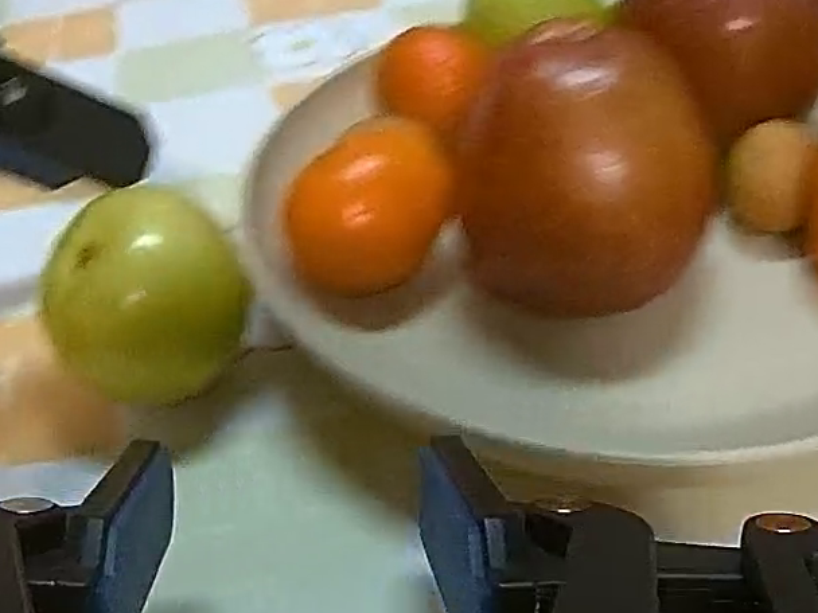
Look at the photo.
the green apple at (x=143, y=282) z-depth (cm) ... 19.9
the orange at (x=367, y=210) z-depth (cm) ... 22.3
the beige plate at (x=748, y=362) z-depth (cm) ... 20.2
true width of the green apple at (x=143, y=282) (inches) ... 1.8
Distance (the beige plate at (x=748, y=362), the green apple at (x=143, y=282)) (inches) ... 5.1
